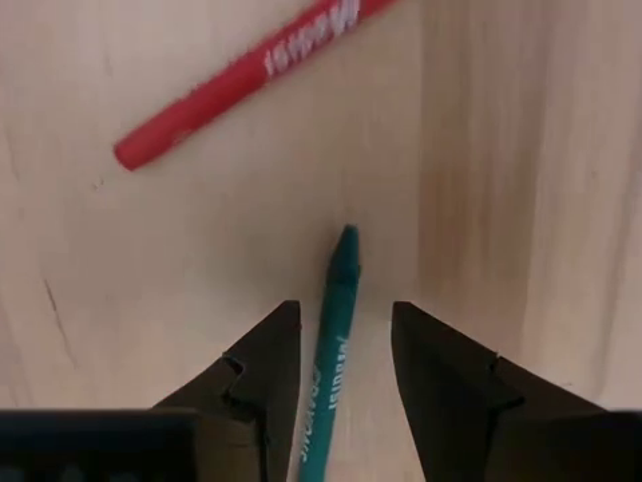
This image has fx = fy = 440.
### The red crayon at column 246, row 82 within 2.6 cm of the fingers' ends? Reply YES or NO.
NO

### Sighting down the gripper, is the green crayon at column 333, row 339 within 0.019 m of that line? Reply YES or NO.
YES

